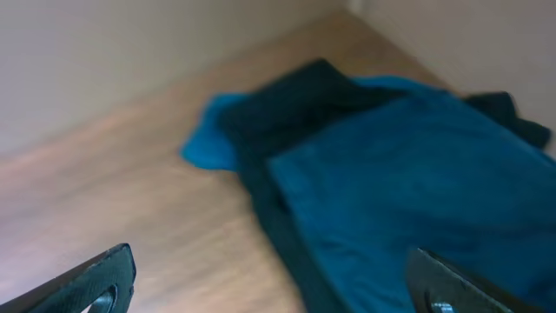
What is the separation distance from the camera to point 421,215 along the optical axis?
303mm

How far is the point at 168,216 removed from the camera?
0.341m

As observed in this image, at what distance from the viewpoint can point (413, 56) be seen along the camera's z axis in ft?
1.546

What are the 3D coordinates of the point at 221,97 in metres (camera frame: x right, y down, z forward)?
(-0.079, -0.085, 0.413)

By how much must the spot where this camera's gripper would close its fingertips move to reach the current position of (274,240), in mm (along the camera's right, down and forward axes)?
(-1, 56, 209)

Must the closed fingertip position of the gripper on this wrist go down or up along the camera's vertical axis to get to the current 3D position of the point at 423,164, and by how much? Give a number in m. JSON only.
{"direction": "up", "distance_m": 0.024}

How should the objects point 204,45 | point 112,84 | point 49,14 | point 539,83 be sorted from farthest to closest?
point 204,45 → point 112,84 → point 539,83 → point 49,14

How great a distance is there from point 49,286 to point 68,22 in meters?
0.341

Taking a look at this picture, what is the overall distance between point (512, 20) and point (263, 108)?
305 mm

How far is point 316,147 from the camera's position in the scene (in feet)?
1.121

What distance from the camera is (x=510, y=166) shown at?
0.321 meters

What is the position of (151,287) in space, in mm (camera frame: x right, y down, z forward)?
(-133, 142, 301)

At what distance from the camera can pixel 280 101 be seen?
1.219ft

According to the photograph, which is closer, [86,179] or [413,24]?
[86,179]

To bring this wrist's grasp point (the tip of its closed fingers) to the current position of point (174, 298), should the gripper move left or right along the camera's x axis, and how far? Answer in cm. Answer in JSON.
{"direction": "left", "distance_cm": 10.6}

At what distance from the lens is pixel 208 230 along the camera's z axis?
1.086 feet

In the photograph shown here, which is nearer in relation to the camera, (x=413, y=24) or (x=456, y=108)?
(x=456, y=108)

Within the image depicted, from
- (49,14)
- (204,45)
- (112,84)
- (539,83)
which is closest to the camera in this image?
(49,14)

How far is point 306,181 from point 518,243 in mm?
224

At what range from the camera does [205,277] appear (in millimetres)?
305

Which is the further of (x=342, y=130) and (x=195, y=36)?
(x=195, y=36)

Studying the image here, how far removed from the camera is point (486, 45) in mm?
356

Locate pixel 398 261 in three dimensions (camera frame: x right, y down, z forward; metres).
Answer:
(0.123, 0.106, 0.281)

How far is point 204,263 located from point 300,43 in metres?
0.387

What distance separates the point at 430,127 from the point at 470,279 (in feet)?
1.064

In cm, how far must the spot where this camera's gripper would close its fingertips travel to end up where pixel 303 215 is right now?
21.5

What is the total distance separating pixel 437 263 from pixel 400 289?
0.745 feet
